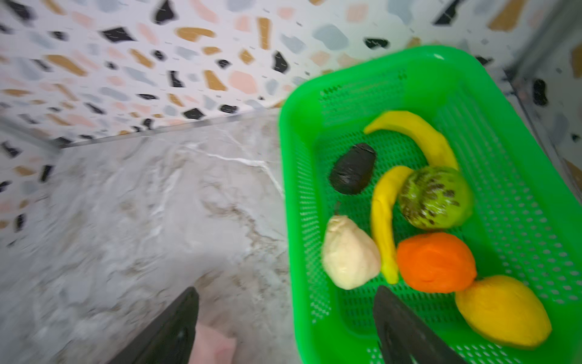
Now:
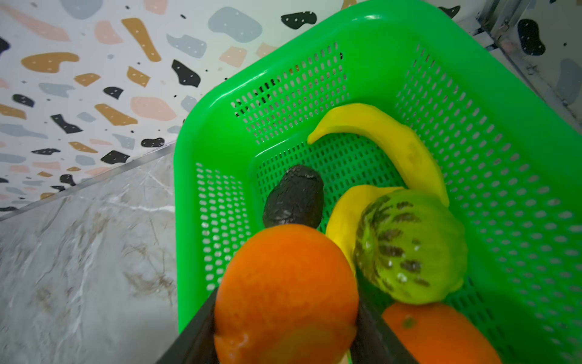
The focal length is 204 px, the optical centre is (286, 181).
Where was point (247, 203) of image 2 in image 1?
[312, 165]
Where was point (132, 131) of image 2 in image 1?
[218, 96]
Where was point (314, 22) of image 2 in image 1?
[387, 48]
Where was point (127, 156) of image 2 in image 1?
[203, 115]
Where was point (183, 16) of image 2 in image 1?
[299, 24]
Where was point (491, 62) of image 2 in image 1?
[506, 104]
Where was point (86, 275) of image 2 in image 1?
[166, 197]
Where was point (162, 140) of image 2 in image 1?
[236, 108]
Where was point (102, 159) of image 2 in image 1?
[184, 113]
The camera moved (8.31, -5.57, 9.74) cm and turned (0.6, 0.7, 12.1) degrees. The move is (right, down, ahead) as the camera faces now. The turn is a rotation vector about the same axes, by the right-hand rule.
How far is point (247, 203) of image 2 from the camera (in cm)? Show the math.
Same point in image 1: (312, 165)
Lens distortion: small
With the camera's turn undone = (312, 165) rotated by (-0.6, -0.7, -12.1) degrees = (306, 162)
Disparity in x = 306 - 247 = 59 px
Pixels from centre = 306 - 286 = 20 px
Depth = (focal length * move right - pixels from centre * move ahead) / disparity = (204 * 8.31 - 20 * 9.74) / 59 = (1695.24 - 194.8) / 59 = 1500.44 / 59 = 25.4 cm
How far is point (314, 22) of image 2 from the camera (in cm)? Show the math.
Same point in image 1: (387, 48)
Lens distortion: small, but non-square pixels can throw off triangulation
Depth by eye: about 24.8 cm
